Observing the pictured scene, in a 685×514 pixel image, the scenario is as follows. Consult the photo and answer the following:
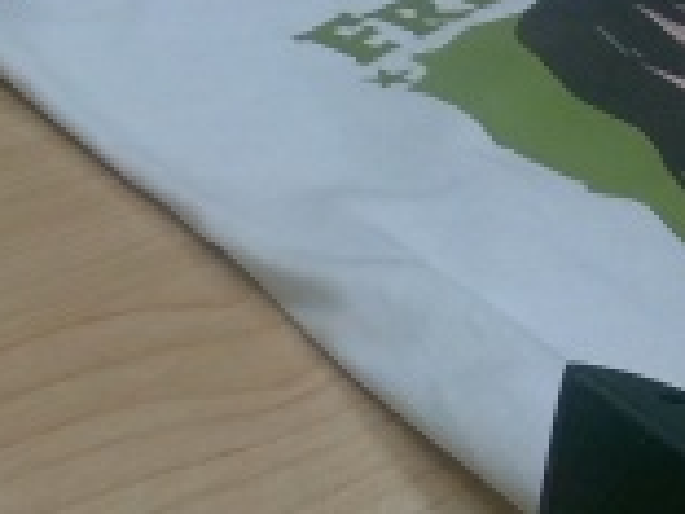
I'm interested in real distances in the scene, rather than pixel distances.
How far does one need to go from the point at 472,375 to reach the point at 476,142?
0.266ft

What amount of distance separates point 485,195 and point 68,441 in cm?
10.3

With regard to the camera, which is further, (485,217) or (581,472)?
(485,217)

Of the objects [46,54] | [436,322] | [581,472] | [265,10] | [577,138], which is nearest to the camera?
[581,472]

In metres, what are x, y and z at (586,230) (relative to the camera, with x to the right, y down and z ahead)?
(0.046, -0.005, 0.205)

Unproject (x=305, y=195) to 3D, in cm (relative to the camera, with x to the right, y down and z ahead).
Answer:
(-0.9, -1.3, 21.4)

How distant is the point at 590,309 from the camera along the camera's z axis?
185mm

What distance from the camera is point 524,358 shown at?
0.551ft

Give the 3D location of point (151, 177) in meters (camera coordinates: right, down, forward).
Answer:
(-0.044, -0.018, 0.219)

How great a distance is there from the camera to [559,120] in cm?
24.0

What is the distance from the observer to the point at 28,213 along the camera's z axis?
0.707 ft

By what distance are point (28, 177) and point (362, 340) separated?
0.333ft

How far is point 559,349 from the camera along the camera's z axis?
0.175m

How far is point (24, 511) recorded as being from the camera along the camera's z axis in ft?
0.486

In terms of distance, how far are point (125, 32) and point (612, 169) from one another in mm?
143

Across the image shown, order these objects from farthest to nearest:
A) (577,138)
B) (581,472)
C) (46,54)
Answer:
1. (46,54)
2. (577,138)
3. (581,472)

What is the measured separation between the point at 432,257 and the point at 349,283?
0.061ft

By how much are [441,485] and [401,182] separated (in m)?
0.079

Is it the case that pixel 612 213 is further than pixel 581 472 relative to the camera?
Yes

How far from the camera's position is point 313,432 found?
0.166m

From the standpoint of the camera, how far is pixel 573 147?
0.758ft

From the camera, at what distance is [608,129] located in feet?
0.783

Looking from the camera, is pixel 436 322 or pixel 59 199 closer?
pixel 436 322
